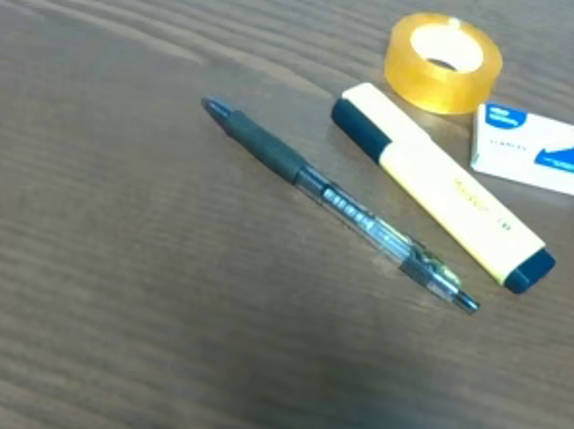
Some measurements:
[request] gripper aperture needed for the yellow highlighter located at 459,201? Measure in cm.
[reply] 2.3 cm
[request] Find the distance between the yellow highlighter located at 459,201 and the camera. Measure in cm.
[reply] 25.5 cm
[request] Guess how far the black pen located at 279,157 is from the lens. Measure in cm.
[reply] 25.5 cm
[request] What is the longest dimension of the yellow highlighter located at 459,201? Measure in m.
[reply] 0.115 m
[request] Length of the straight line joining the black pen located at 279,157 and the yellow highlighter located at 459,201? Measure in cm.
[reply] 7.5 cm
